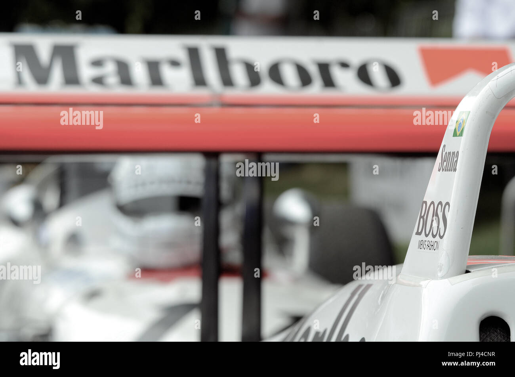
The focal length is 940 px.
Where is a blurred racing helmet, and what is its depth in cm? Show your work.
Position in the image: (167, 208)
Edges: (109, 182), (238, 237)
Apparent size = sqrt((238 - 109)^2 + (237 - 182)^2) = 140 px
Actual size ≈ 31.0 cm
Distance from the camera = focal length * actual size / apparent size = 940 * 31.0 / 140 = 208.1 cm
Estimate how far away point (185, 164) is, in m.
2.147
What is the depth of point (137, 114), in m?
0.986
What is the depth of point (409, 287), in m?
0.809
